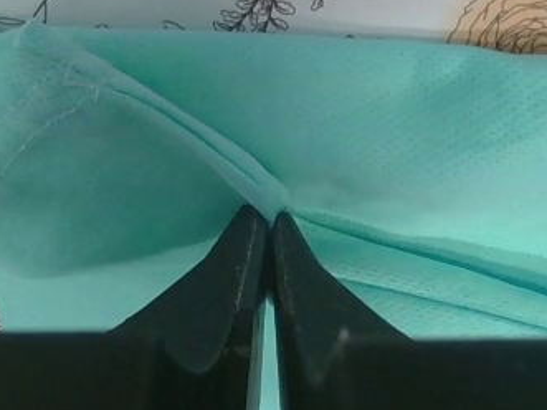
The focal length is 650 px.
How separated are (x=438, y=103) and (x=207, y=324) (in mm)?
76

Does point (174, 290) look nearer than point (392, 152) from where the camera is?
Yes

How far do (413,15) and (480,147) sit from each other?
31 millimetres

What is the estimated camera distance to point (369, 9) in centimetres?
13.0

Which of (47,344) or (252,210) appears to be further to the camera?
(252,210)

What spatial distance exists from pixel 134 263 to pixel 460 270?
0.083 meters

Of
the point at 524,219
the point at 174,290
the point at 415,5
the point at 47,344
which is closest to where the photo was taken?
the point at 47,344

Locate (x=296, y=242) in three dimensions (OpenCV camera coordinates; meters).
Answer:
(0.004, 0.007, 0.120)

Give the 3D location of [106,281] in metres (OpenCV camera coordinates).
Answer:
(-0.044, 0.020, 0.174)

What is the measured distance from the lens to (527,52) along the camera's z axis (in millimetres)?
132

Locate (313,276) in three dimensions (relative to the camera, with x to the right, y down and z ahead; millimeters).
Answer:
(6, 11, 101)

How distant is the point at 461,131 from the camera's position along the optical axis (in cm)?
13.6

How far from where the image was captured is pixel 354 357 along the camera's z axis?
3.3 cm

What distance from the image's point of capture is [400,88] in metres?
0.134

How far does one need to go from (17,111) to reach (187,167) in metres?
0.040

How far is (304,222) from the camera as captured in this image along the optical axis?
6.32 inches

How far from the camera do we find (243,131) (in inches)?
5.70

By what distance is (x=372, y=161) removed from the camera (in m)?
0.143

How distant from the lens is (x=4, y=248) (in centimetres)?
16.8

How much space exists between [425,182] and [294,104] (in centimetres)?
3.4

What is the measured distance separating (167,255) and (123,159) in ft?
0.096

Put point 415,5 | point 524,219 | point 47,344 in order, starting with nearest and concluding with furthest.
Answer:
point 47,344, point 415,5, point 524,219

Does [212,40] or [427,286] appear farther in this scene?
[427,286]
